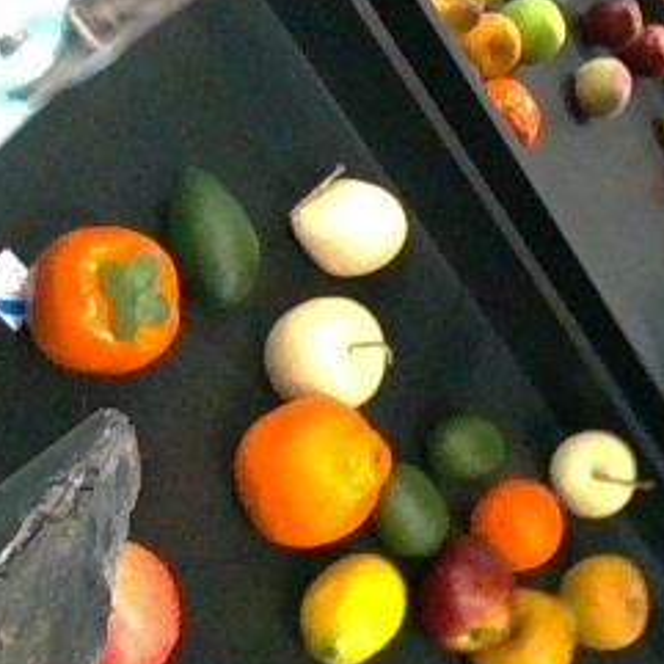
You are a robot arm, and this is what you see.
In the real world, how wide is the lemon @ 354,607?

77 millimeters or so.

Could you estimate how far the lemon @ 354,607 is from the camera?

It's roughly 709 millimeters from the lens.

